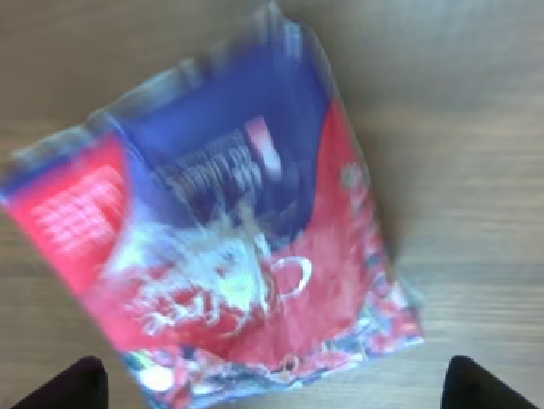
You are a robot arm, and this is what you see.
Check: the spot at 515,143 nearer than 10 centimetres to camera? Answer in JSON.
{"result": false}
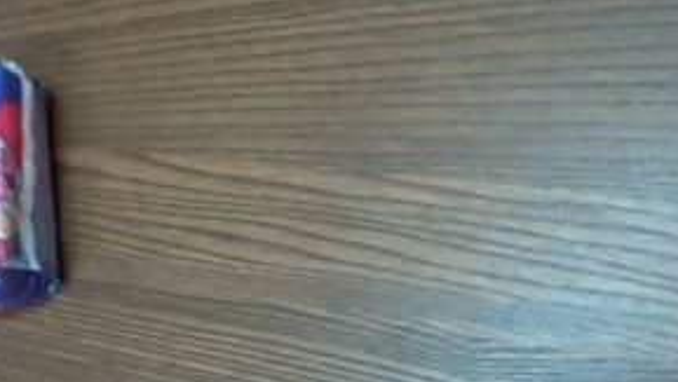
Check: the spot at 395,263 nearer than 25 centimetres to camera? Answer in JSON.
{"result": false}
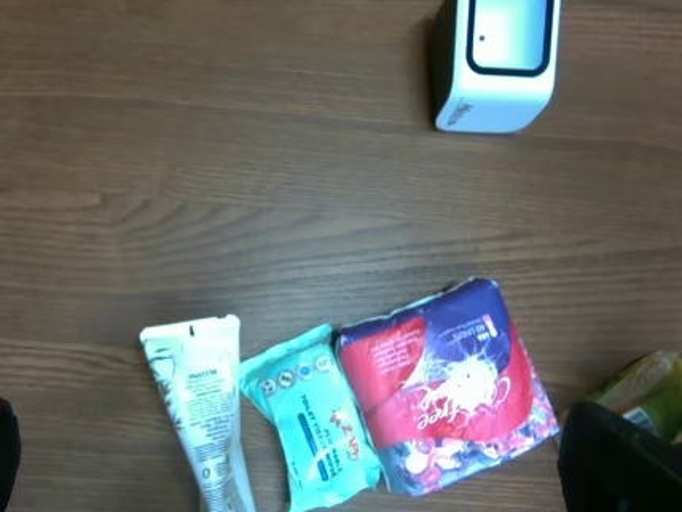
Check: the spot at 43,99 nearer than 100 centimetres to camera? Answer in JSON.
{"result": true}
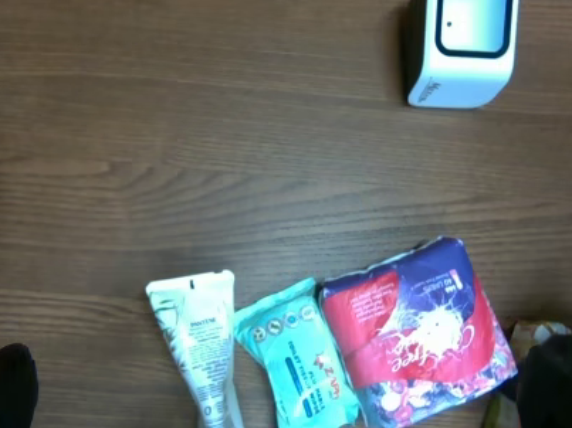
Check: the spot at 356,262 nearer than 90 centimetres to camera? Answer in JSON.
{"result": true}
